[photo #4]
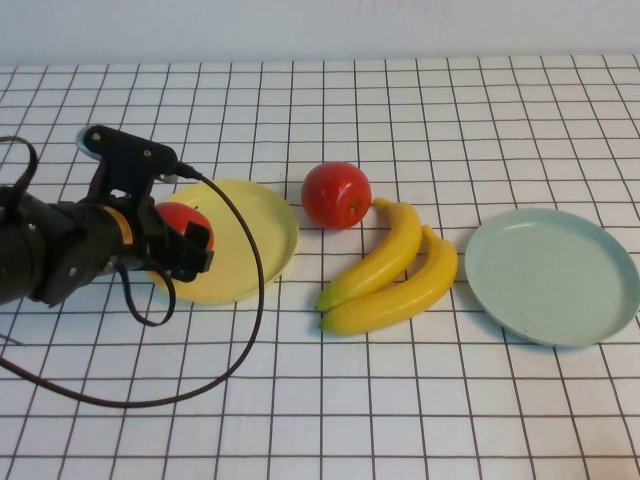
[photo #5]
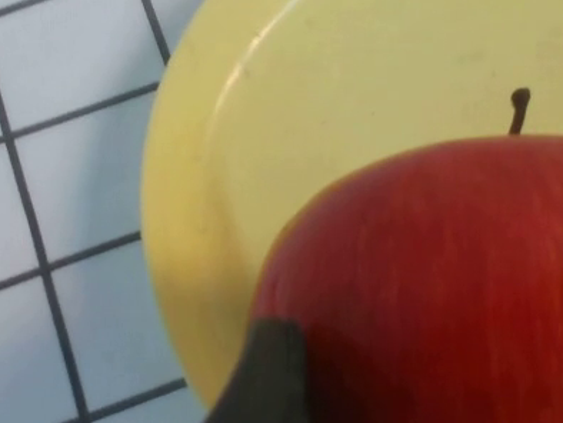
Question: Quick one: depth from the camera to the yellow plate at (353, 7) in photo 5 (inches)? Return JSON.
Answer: {"result_in": 9.7}

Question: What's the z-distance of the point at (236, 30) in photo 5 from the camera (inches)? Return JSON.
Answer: {"result_in": 9.5}

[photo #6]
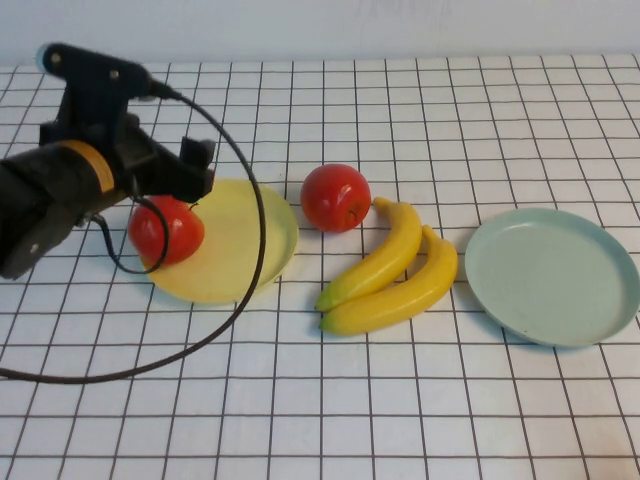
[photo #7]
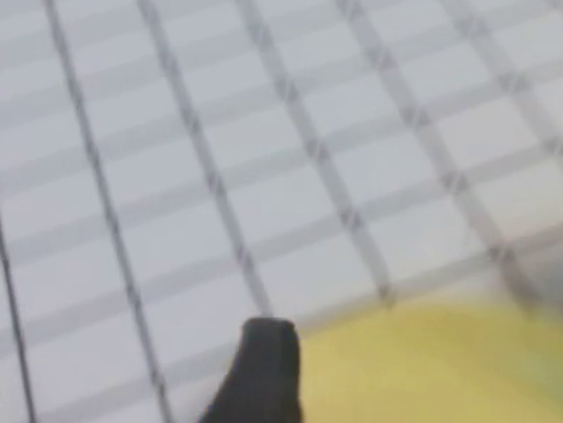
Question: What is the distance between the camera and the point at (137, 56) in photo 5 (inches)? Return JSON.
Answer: {"result_in": 10.1}

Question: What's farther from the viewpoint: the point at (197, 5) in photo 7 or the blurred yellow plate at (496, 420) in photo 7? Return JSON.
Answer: {"result": "point at (197, 5) in photo 7"}

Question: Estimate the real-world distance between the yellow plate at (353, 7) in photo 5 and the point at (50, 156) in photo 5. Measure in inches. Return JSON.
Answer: {"result_in": 3.8}

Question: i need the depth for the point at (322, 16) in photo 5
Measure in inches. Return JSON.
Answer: {"result_in": 9.7}

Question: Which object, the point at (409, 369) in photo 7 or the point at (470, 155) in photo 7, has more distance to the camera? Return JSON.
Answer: {"result": "point at (470, 155) in photo 7"}

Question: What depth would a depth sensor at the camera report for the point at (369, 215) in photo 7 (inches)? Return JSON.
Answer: {"result_in": 15.1}

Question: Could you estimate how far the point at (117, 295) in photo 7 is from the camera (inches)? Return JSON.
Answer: {"result_in": 14.7}

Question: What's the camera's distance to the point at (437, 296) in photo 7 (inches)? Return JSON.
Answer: {"result_in": 14.0}

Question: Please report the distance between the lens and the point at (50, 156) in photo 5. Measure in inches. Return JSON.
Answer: {"result_in": 9.7}

